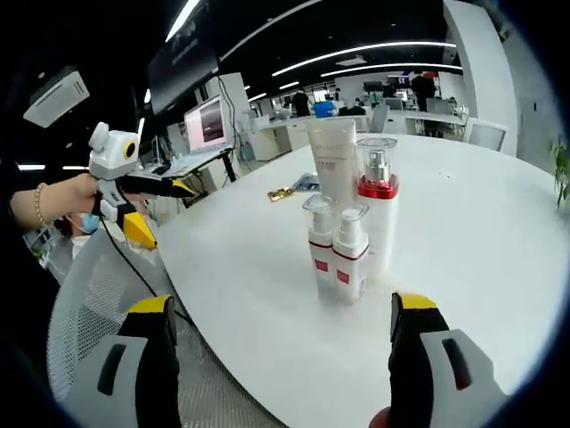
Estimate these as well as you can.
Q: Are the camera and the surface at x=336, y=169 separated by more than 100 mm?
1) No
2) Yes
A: 2
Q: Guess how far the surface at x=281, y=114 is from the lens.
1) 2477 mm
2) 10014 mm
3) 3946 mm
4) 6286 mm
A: 3
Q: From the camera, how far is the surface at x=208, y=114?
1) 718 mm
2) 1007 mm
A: 1
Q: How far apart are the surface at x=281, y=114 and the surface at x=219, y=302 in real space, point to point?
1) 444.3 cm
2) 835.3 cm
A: 1
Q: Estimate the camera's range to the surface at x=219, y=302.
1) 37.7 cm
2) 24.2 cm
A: 2
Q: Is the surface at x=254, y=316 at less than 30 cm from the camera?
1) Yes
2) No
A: 1
